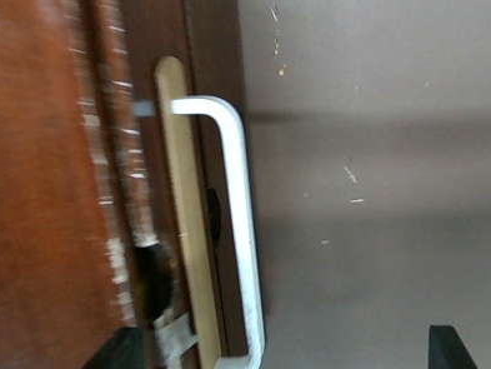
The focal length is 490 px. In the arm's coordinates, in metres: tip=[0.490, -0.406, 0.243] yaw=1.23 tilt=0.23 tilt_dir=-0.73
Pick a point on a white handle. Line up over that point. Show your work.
White handle: pixel (238, 237)
Spot straight below the gripper: (331, 140)
Error right in the image ≈ -0.039 m
Error up in the image ≈ -0.006 m
Image right, in the arm's axes = (cos(yaw), sin(yaw)) = (cos(1.23), sin(1.23)) = (0.334, 0.942)
Image up, in the arm's axes = (-sin(yaw), cos(yaw)) = (-0.942, 0.334)
Move = error right × image right + error up × image up = -0.039 × (0.334, 0.942) + (-0.006) × (-0.942, 0.334) = (-0.007, -0.039) m
Goal = tip + move = (0.490, -0.406) + (-0.007, -0.039) = (0.483, -0.445) m
Length of the move = √((-0.007)² + (-0.039)²) = 0.040 m
Lined up before the move (within 0.02 m)? 0.040 ≥ 0.02, so no
